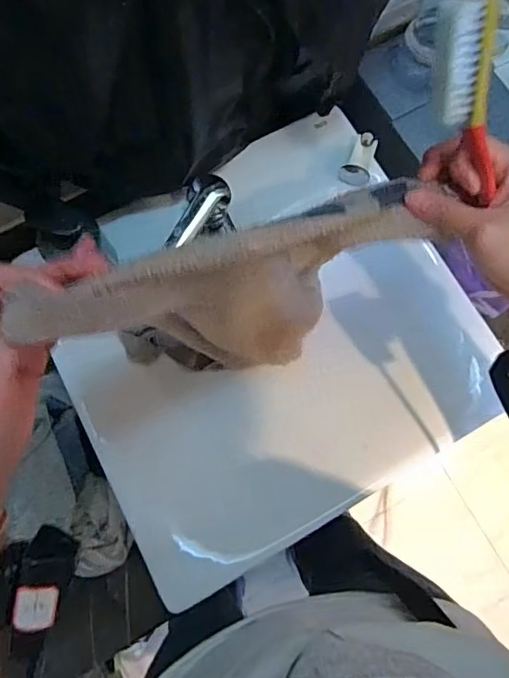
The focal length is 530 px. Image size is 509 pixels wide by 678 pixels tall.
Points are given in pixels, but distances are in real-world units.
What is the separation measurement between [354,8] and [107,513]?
2.057 ft

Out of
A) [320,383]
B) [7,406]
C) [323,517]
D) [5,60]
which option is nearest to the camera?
[7,406]

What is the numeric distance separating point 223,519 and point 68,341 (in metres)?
0.269

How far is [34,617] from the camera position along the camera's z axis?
0.327m

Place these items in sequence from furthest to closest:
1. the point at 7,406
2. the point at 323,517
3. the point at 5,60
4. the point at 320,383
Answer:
the point at 320,383 → the point at 323,517 → the point at 5,60 → the point at 7,406

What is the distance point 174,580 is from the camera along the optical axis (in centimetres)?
58.7

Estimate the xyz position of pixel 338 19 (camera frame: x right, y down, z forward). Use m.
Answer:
(0.078, -0.303, 0.459)

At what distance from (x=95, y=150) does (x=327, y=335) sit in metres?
0.379

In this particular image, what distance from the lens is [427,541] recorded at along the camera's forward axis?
1.458m

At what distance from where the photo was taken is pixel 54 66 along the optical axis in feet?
1.171

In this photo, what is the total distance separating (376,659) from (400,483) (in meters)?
1.184

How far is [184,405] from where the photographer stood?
2.192ft

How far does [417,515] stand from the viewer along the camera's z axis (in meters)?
1.470

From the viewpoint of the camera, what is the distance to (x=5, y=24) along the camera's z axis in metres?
0.306

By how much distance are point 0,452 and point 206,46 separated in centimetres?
36.4

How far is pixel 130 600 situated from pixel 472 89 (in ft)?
2.240

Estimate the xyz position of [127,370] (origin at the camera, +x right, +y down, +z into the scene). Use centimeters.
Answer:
(-15.8, 3.1, 65.2)

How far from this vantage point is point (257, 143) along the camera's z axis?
0.660 metres

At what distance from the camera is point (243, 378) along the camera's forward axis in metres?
0.695

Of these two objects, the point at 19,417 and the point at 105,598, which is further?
the point at 105,598

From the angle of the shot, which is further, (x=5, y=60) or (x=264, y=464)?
(x=264, y=464)

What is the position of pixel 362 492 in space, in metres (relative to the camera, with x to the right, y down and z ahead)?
(0.116, 0.159, 0.615)
